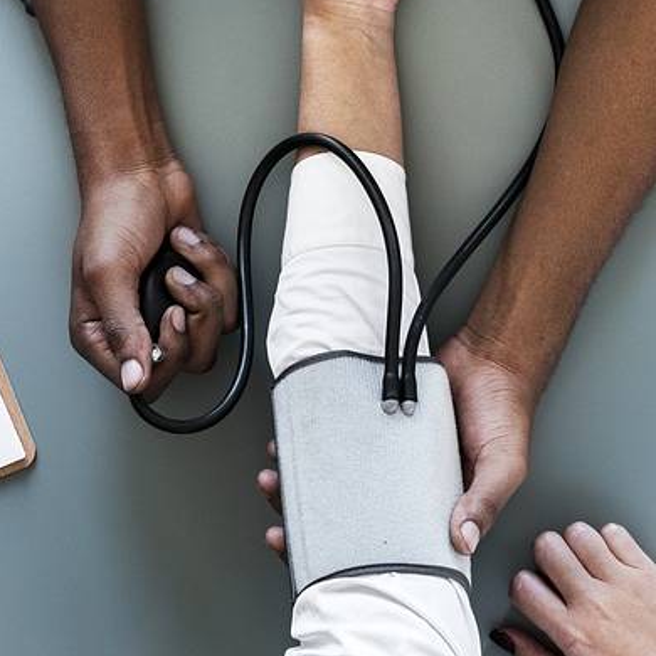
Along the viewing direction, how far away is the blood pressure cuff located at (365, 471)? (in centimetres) It's 92 centimetres away.
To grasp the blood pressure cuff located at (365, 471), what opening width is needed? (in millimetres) roughly 119 millimetres
